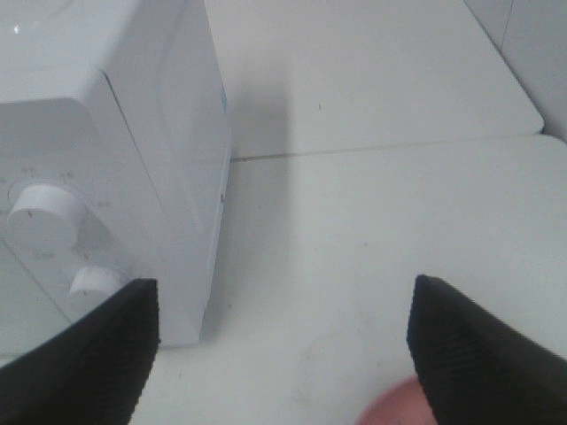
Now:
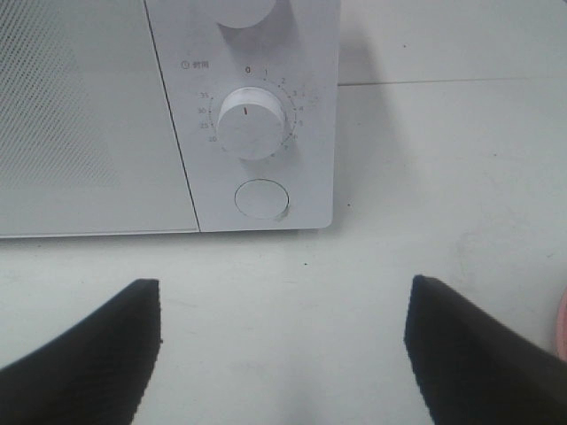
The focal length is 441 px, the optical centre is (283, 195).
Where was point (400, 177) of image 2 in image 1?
[279, 273]
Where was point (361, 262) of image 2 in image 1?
[224, 372]
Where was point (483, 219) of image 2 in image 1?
[337, 321]
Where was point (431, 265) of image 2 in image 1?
[281, 374]
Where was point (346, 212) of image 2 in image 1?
[224, 315]
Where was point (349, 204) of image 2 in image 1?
[228, 307]
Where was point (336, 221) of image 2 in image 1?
[212, 327]
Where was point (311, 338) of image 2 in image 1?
out of view
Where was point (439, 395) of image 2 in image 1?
on the gripper
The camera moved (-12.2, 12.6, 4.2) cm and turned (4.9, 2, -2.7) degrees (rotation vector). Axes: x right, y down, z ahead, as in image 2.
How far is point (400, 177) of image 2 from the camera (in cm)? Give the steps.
In image 1: (279, 273)
Lens distortion: small
Corrected for the turn = (279, 273) rotated by (-4.9, -2, 2.7) degrees = (259, 312)
Disparity in x = 259 - 400 = -141 px
Pixels from centre = 259 - 283 = -24 px
Depth = (focal length * move right - pixels from centre * move ahead) / disparity = (441 * (-12.2) - (-24) * 4.2) / (-141) = (-5380.2 - (-100.8)) / (-141) = -5279.4 / (-141) = 37.4 cm
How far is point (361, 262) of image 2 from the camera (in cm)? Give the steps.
In image 1: (224, 372)
Lens distortion: small
Corrected for the turn = (224, 372) rotated by (-4.9, -2, 2.7) degrees = (196, 415)
Disparity in x = 196 - 361 = -165 px
Pixels from centre = 196 - 283 = -87 px
Depth = (focal length * move right - pixels from centre * move ahead) / disparity = (441 * (-12.2) - (-87) * 4.2) / (-165) = (-5380.2 - (-365.4)) / (-165) = -5014.8 / (-165) = 30.4 cm
